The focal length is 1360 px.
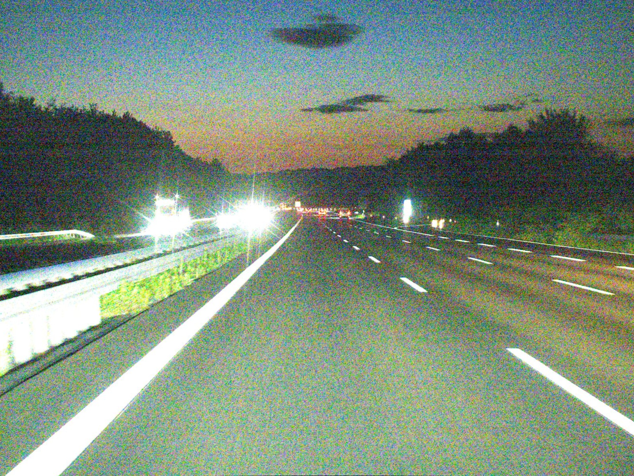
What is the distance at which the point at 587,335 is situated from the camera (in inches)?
695

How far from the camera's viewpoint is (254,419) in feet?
33.3

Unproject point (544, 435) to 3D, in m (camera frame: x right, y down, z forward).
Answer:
(1.61, 1.39, 9.61)

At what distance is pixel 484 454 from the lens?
8.83 m

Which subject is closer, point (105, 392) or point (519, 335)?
point (105, 392)

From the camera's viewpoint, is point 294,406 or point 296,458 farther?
point 294,406

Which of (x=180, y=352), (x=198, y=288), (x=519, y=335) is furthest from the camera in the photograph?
(x=198, y=288)

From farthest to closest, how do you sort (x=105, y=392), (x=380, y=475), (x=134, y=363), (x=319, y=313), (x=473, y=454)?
(x=319, y=313), (x=134, y=363), (x=105, y=392), (x=473, y=454), (x=380, y=475)

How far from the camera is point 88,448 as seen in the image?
8.93 meters

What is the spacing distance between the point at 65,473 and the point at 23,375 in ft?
17.0

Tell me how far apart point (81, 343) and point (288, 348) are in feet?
10.0

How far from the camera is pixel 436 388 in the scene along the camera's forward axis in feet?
40.1

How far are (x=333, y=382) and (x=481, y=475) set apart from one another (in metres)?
4.52

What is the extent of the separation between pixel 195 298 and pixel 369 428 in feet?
49.6

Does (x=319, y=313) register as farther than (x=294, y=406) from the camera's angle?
Yes

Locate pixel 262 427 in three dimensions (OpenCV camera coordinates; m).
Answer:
(-0.39, 1.37, 9.94)

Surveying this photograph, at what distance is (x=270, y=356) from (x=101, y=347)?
2266mm

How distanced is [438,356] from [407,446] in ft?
19.5

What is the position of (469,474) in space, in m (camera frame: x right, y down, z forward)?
(0.91, 1.41, 8.14)

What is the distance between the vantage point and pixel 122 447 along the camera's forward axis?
8993mm

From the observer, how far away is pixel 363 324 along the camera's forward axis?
19.0 metres

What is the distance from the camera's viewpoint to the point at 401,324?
19104mm

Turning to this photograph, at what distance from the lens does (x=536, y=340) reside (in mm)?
17010
